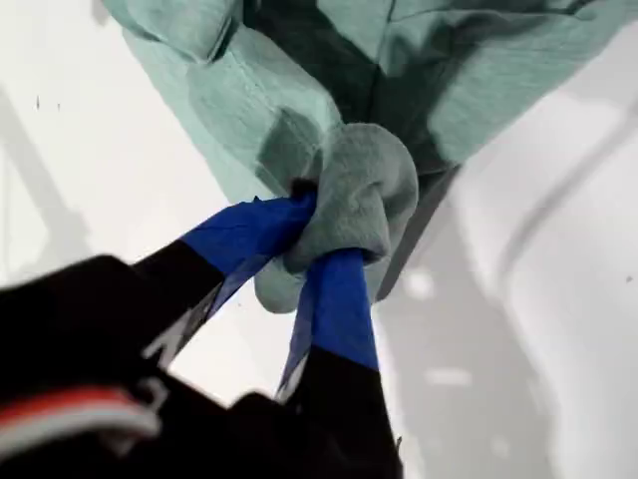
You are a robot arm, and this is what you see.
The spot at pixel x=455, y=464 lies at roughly 25 cm from the camera.
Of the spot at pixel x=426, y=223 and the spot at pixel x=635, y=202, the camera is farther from the spot at pixel x=426, y=223.
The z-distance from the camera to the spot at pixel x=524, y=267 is 21 cm.
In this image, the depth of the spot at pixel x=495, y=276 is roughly 21 cm.
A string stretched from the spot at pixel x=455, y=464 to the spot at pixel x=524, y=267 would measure 11 cm.
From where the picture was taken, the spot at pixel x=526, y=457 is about 22 cm away.
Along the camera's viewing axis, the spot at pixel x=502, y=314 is 22 cm out.
